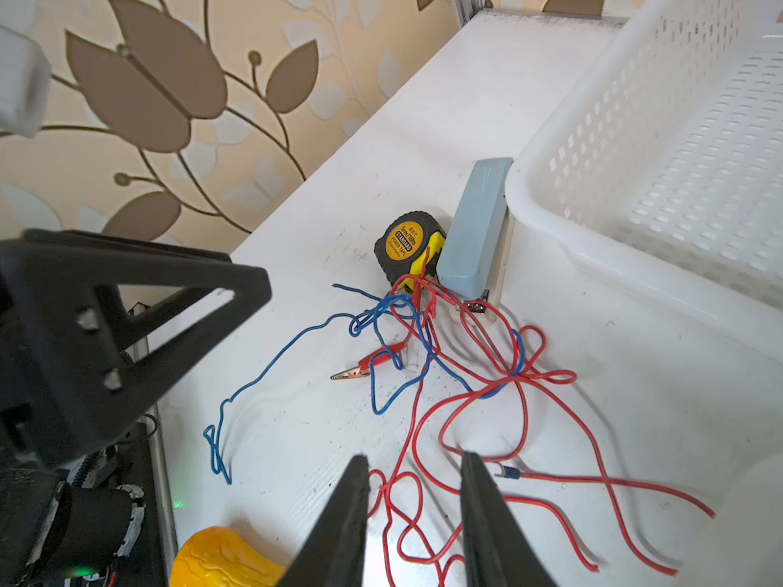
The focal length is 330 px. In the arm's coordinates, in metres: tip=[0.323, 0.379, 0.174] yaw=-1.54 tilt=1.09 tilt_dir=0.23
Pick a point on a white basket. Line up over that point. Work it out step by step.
White basket: pixel (693, 174)
Going straight down, the gripper lands at: (497, 498)
Gap right in the picture: about 0.192 m
Gap up in the picture: about 0.208 m
Picture right, in the arm's axes = (cos(yaw), sin(yaw)) = (cos(-1.54), sin(-1.54)) = (0.031, -1.000)
Picture up, in the arm's axes = (-sin(yaw), cos(yaw)) = (1.000, 0.031)
Move = gap right * picture right + gap up * picture up = 0.192 * (0.031, -1.000) + 0.208 * (1.000, 0.031) = (0.214, -0.186) m
Target = tip + move = (0.323, 0.379) + (0.214, -0.186) = (0.537, 0.193) m
Distance to move = sqrt(0.214^2 + (-0.186)^2) = 0.284 m
Lined up before moving (within 0.02 m)? 0.284 >= 0.02, so no
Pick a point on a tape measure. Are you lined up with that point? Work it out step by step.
Tape measure: pixel (409, 245)
Going straight down, the gripper lands at: (497, 498)
Gap right in the picture: about -0.048 m
Gap up in the picture: about 0.192 m
Picture right, in the arm's axes = (cos(yaw), sin(yaw)) = (cos(-1.54), sin(-1.54)) = (0.031, -1.000)
Picture up, in the arm's axes = (-sin(yaw), cos(yaw)) = (1.000, 0.031)
Move = gap right * picture right + gap up * picture up = -0.048 * (0.031, -1.000) + 0.192 * (1.000, 0.031) = (0.191, 0.054) m
Target = tip + move = (0.323, 0.379) + (0.191, 0.054) = (0.514, 0.433) m
Distance to move = sqrt(0.191^2 + 0.054^2) = 0.198 m
Lined up (within 0.02 m)? 0.198 >= 0.02, so no
